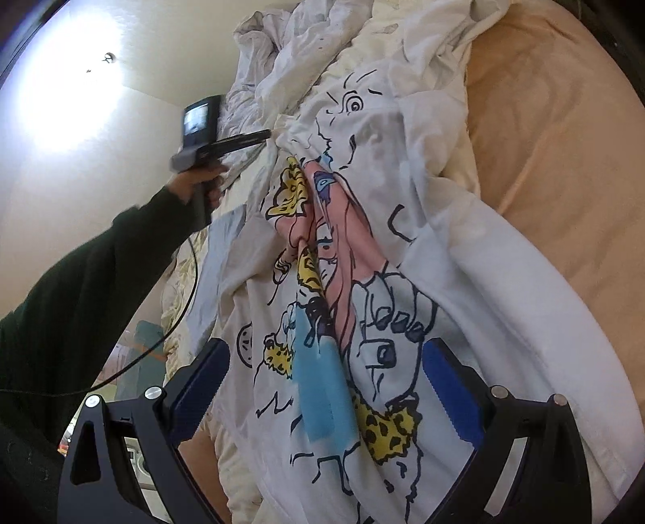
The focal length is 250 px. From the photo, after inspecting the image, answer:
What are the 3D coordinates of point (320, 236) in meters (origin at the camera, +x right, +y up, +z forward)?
(0.000, 0.029, 0.228)

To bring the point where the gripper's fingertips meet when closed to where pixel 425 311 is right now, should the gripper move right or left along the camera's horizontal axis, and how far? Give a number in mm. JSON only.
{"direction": "right", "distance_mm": 51}

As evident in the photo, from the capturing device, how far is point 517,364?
7.7 centimetres

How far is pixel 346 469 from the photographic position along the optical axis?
0.332 ft

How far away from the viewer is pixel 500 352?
0.085 meters

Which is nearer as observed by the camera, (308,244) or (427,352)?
(427,352)

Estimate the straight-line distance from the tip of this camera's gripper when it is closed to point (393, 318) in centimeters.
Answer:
3.9

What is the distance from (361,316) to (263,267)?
19.5 cm

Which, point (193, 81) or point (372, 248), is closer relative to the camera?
point (372, 248)

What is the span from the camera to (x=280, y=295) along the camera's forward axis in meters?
0.285

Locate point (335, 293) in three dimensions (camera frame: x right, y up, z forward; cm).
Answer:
(1.0, -1.8, 17.8)

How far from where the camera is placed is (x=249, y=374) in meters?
0.277

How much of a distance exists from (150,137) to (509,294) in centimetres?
205.5

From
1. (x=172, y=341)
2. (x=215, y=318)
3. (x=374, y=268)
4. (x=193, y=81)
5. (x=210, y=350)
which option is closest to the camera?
(x=210, y=350)

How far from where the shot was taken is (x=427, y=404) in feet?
0.321

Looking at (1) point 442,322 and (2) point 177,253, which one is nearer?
(1) point 442,322

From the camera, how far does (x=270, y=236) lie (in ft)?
0.958

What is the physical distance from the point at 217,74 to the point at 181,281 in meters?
1.226

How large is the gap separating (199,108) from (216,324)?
391 mm

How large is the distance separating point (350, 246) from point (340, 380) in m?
0.090

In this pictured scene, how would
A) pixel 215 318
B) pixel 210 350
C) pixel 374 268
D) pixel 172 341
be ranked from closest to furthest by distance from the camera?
pixel 210 350
pixel 374 268
pixel 215 318
pixel 172 341

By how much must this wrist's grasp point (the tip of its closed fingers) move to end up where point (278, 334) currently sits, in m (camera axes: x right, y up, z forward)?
(-0.046, -0.034, 0.126)

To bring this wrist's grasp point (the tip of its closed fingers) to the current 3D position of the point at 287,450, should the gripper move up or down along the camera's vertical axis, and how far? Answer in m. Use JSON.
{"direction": "down", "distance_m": 0.126}

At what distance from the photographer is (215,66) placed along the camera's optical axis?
979mm

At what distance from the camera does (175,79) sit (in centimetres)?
107.1

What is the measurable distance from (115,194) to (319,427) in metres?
1.868

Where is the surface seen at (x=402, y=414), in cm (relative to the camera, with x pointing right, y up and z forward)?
(4.1, -7.3, 10.4)
